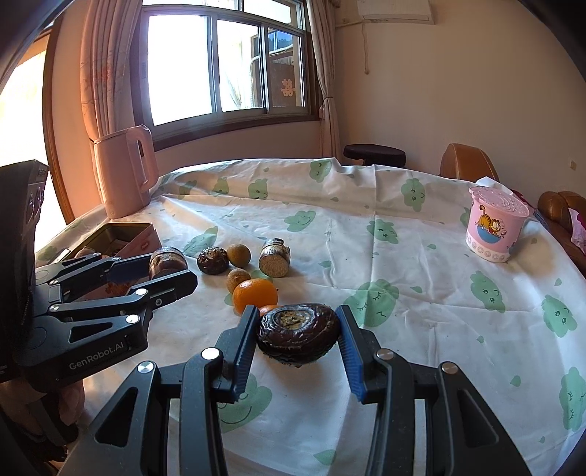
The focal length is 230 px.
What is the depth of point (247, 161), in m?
0.455
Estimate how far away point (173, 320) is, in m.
0.187
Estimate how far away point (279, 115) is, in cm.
168.3
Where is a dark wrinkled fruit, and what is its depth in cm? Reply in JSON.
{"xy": [297, 331], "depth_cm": 9.5}
